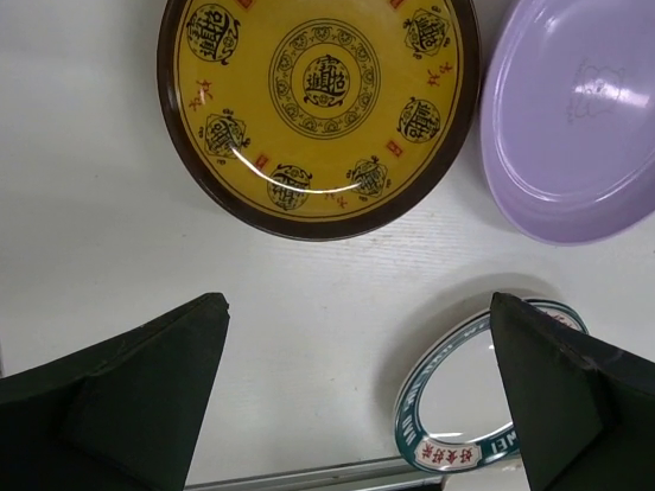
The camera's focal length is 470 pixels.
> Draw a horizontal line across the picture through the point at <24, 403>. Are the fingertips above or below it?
Above.
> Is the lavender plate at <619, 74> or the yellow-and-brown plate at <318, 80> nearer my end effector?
The yellow-and-brown plate.
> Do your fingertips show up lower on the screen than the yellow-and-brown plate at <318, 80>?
Yes.
